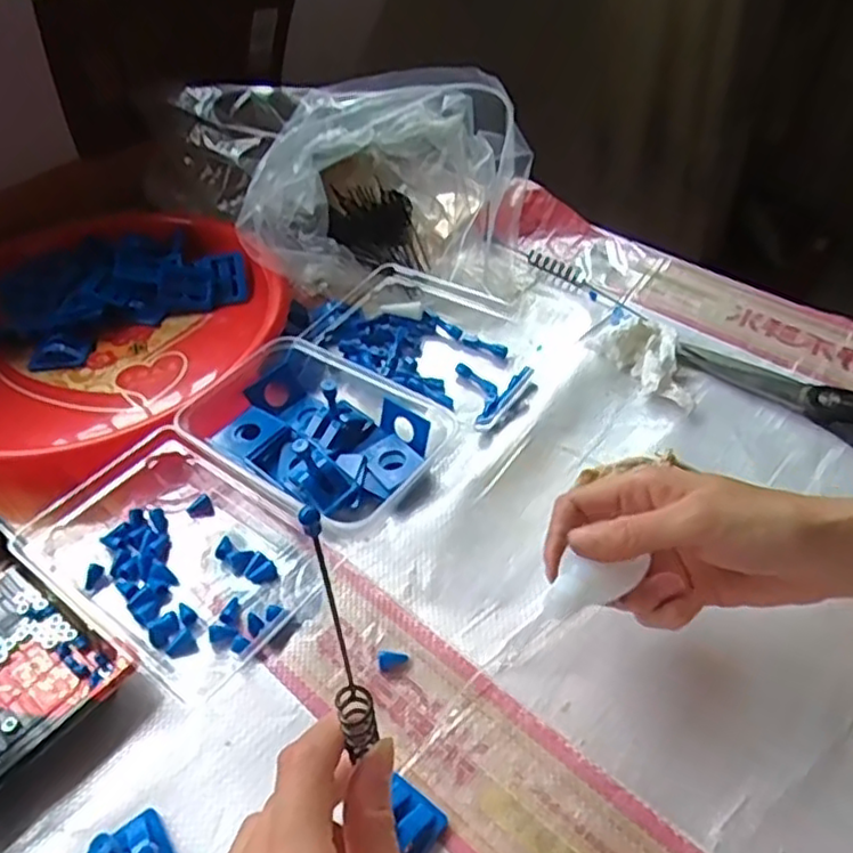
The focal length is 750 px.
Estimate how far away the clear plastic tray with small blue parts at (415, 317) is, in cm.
56.4
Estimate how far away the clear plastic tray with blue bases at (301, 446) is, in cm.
49.5
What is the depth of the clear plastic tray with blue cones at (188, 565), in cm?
44.6
